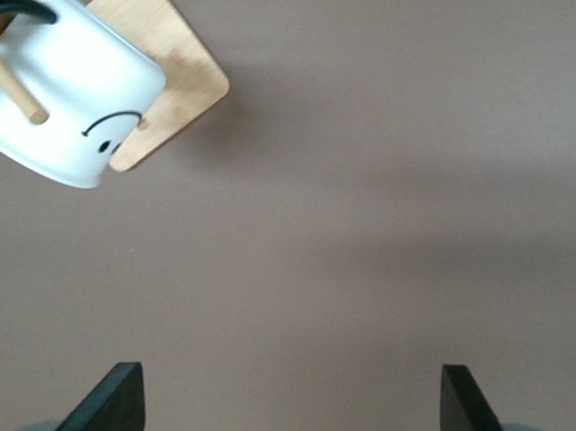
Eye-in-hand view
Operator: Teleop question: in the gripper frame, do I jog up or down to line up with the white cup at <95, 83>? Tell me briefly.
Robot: The gripper should go up.
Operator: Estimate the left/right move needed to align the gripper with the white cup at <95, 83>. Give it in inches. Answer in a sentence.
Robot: The left/right displacement of the white cup at <95, 83> relative to the tool tip is 4.6 in to the left.
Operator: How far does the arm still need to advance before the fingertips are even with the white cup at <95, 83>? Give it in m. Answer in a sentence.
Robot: In the pointing direction, the distance still to close between the jaws and the white cup at <95, 83> is 0.125 m.
